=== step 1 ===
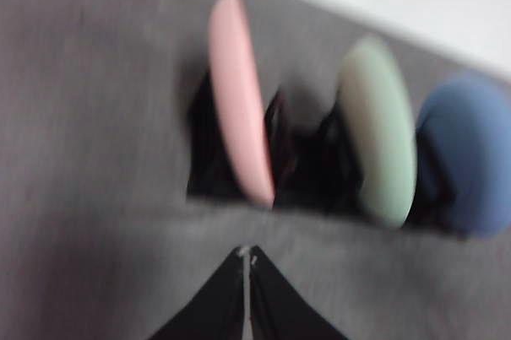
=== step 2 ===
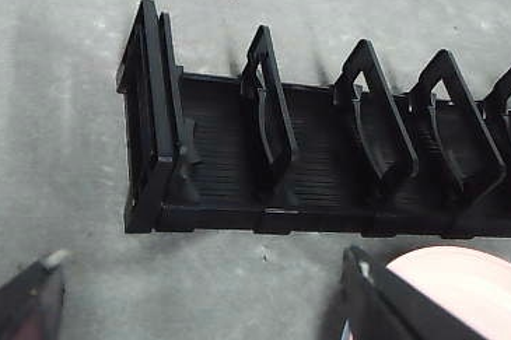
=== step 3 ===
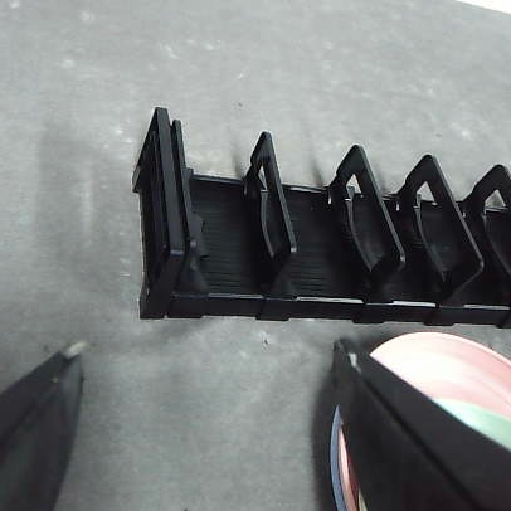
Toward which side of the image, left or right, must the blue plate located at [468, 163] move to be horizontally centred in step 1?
left

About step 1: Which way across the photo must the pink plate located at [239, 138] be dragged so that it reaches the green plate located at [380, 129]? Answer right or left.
right

